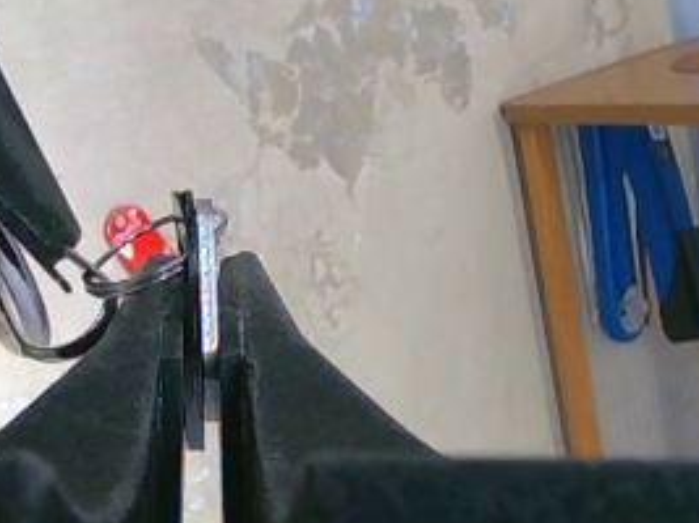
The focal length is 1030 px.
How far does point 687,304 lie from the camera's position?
62.1cm

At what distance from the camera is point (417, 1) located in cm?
55.9

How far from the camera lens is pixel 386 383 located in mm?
578

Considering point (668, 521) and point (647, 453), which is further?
point (647, 453)

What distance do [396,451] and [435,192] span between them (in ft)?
1.666

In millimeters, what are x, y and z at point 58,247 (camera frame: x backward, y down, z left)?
(-126, -2, 36)

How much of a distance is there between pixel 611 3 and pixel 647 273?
0.166 meters

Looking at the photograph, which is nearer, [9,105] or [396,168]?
[9,105]

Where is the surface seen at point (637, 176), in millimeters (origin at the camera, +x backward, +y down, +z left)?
(-617, -50, -164)

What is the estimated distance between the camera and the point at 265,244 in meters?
0.522

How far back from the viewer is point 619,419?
68.6 cm

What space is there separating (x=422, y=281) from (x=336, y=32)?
5.79 inches

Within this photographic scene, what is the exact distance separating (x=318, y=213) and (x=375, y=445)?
0.459m

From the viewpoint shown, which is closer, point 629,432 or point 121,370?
point 121,370

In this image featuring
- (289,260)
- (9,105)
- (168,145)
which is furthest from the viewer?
(289,260)

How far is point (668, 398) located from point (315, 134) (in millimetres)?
325

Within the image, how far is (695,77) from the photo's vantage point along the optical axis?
56.1cm

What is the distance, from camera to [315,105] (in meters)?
0.529

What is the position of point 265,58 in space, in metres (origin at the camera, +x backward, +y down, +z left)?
(-0.509, -0.102, 0.042)

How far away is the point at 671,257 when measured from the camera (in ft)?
2.033

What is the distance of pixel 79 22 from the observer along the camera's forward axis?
45.0 cm

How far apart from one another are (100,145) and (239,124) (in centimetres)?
7.4

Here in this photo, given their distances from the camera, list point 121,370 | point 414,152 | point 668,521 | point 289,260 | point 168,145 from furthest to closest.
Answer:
1. point 414,152
2. point 289,260
3. point 168,145
4. point 121,370
5. point 668,521
